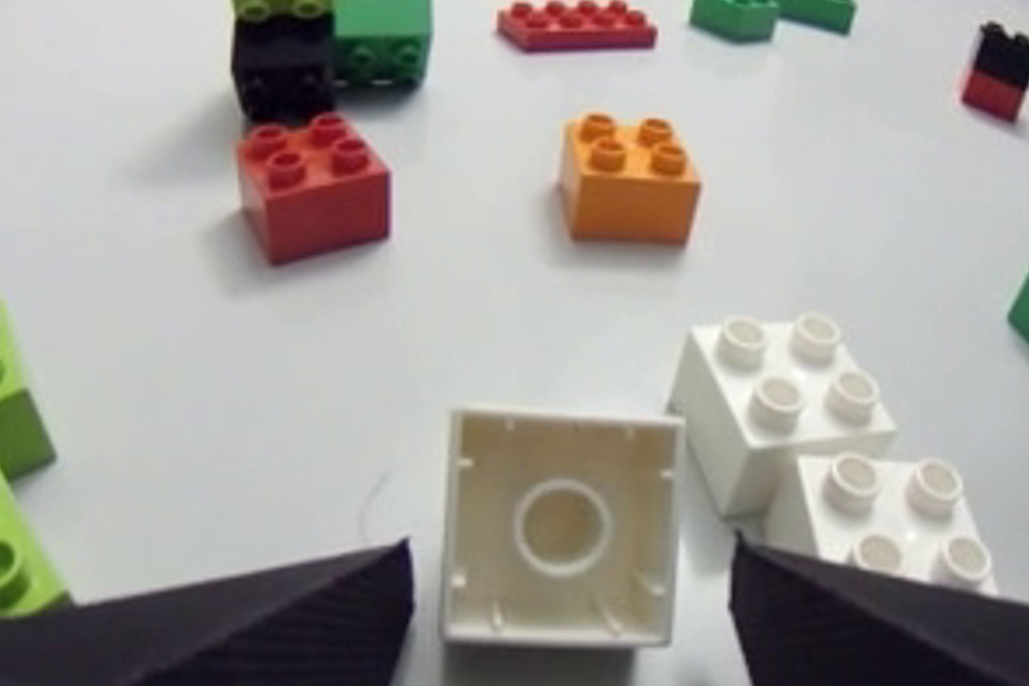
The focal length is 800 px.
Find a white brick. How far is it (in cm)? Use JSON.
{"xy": [558, 526], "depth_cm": 10.5}
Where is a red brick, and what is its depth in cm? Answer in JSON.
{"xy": [313, 183], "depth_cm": 17.2}
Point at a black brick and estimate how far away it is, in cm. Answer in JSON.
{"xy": [285, 71], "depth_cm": 21.4}
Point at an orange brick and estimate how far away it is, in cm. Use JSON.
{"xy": [631, 173], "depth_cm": 19.4}
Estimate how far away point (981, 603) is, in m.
0.064
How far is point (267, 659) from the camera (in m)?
0.064
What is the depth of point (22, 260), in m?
0.170
